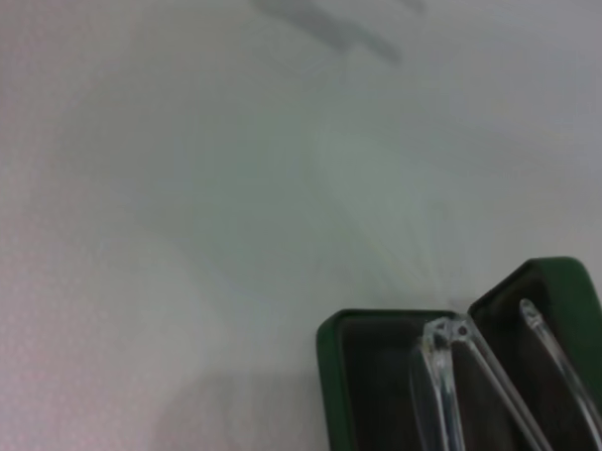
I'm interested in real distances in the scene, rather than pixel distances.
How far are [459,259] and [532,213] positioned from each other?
0.064 meters

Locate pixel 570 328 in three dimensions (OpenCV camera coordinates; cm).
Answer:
(8.3, 3.2, 18.5)

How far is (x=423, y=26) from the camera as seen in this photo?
35.8 centimetres

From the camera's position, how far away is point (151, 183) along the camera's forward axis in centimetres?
23.7

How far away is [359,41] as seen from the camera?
1.075 feet

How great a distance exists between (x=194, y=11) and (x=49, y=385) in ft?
0.602

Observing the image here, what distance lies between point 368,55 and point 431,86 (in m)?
0.041

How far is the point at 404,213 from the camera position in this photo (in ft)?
0.932

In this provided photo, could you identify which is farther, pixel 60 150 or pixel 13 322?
pixel 60 150

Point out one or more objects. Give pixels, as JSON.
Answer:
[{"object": "clear glasses", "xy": [449, 384]}]

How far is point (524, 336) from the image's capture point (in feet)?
0.669

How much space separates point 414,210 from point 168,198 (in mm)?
118

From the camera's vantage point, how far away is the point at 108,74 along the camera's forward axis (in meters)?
0.253

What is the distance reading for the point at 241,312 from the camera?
22.8 cm

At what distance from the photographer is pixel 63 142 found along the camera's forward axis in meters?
0.231

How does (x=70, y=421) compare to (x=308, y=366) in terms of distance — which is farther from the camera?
(x=308, y=366)

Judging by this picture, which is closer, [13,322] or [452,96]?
[13,322]

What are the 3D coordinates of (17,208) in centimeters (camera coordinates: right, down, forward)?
(-9.9, -0.6, 21.2)
